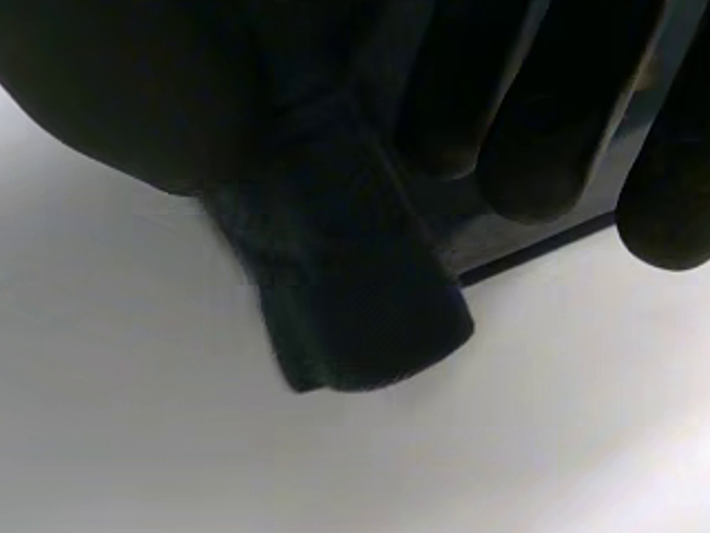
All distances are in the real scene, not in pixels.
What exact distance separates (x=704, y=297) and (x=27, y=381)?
17.0 cm

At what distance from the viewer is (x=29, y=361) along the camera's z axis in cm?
18.7

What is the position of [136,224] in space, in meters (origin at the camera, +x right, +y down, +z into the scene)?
(-0.049, -0.010, 0.198)

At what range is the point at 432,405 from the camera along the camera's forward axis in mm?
206

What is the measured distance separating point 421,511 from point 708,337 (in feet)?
0.31

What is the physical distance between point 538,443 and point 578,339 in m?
0.03

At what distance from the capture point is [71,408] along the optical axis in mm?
188

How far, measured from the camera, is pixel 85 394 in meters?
0.19

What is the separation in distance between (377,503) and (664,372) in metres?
0.08

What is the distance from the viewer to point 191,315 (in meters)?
0.20

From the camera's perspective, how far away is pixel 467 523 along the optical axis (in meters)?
0.21

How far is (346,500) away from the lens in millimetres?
198

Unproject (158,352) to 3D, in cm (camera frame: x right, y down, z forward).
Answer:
(-4.2, 1.9, 19.3)

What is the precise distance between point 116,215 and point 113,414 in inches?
1.72

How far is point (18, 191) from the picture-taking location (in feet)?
0.64

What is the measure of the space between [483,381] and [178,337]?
2.81 inches

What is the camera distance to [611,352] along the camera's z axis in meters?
0.22

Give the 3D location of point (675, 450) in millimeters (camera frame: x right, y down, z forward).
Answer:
(82, 47, 220)
